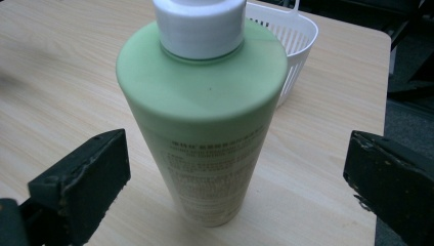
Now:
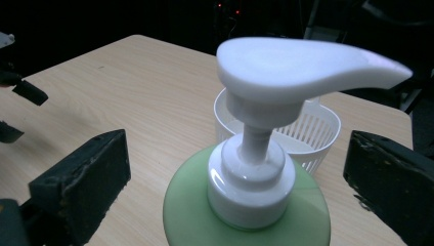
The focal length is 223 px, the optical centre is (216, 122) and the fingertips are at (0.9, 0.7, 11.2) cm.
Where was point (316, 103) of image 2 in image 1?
[295, 13]
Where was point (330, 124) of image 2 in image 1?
[307, 34]
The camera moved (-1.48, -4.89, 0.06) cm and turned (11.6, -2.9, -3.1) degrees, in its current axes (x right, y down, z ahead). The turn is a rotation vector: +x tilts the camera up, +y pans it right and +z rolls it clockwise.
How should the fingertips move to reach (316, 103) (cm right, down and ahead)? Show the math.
In image 1: (295, 13)
Lens distortion: small
With the camera's turn undone = (295, 13) rotated by (-11.6, 2.9, 3.1) degrees = (306, 67)
Shift in y = 67 - 103 = -36 px
Pixels from centre = 67 - 122 = -55 px
Depth = (focal length * move down - pixels from centre * move ahead) / shift = (223 * (-4.89) - (-55) * 0.06) / (-36) = (-1090.47 - (-3.3)) / (-36) = -1087.17 / (-36) = 30.2 cm
Right of the camera ≈ 13.7 cm
Down from the camera ≈ -2.7 cm
Offset = (right, down, depth) - fingertips = (13.7, -2.7, 30.2) - (0.9, 0.7, 11.2) = (12.8, -3.4, 19.0) cm
If I closed now, would that point be between the fingertips? no
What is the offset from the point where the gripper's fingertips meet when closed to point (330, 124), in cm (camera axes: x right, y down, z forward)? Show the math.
In image 1: (307, 34)
Lens distortion: small
With the camera's turn undone = (307, 34) rotated by (-11.6, 2.9, 3.1) degrees = (318, 87)
Shift in y = 87 - 124 = -37 px
Pixels from centre = 87 - 122 = -35 px
Depth = (focal length * move down - pixels from centre * move ahead) / shift = (223 * (-4.89) - (-35) * 0.06) / (-37) = (-1090.47 - (-2.1)) / (-37) = -1088.37 / (-37) = 29.4 cm
Right of the camera = (x - centre x) * depth / focal length = (330 - 216) * 29.4 / 223 = 15.0 cm
Down from the camera = (y - centre y) * depth / focal length = (124 - 122) * 29.4 / 223 = 0.3 cm
Offset = (right, down, depth) - fingertips = (15.0, 0.3, 29.4) - (0.9, 0.7, 11.2) = (14.1, -0.4, 18.2) cm
If I closed now, would that point be between the fingertips? no
